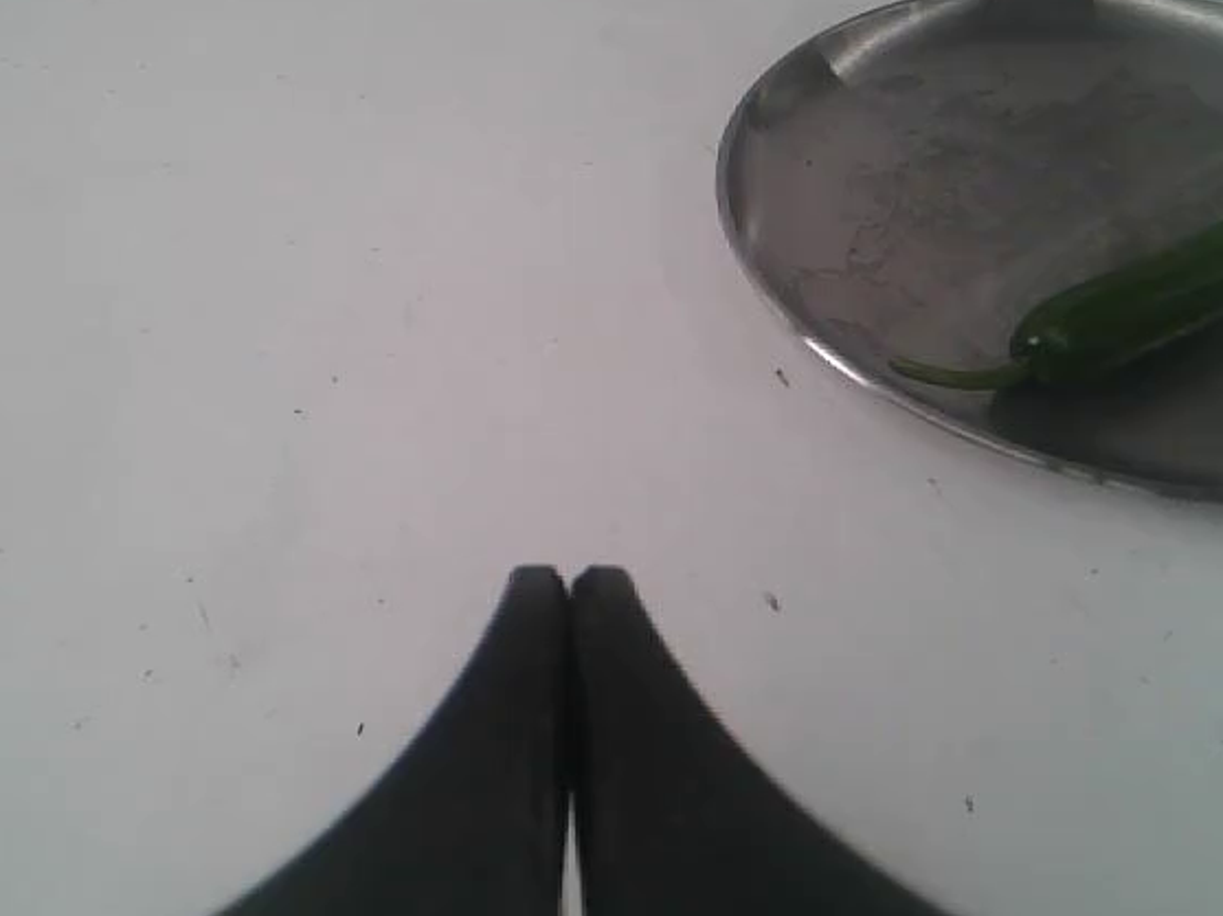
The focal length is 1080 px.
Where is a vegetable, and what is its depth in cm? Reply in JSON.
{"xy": [1138, 308], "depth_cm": 28.8}
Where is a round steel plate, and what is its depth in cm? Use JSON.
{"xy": [888, 143], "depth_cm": 38.0}
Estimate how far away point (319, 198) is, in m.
0.384
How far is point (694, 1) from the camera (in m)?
0.472
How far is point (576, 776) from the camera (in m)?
0.092
